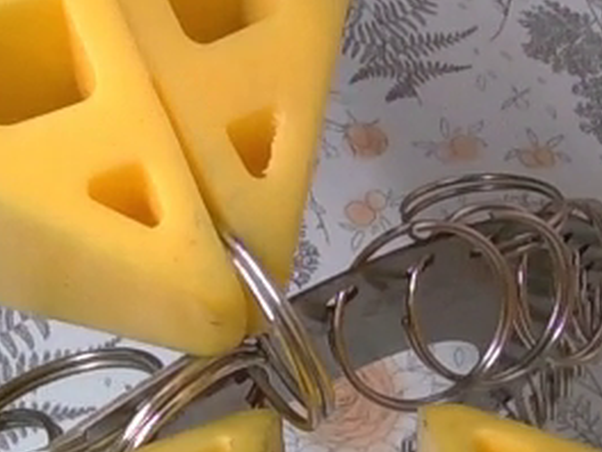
Query: What's the distance to point (363, 62) from the camera position?
Result: 42.0 cm
Query: Please tell me the depth of point (464, 131) as seen from the camera.
Result: 40.3 cm
Query: What's the distance to point (179, 318) from the camera position?
Result: 8.3 cm
Query: Is point (190, 101) less than 10 cm from the camera? (yes/no)
Result: yes
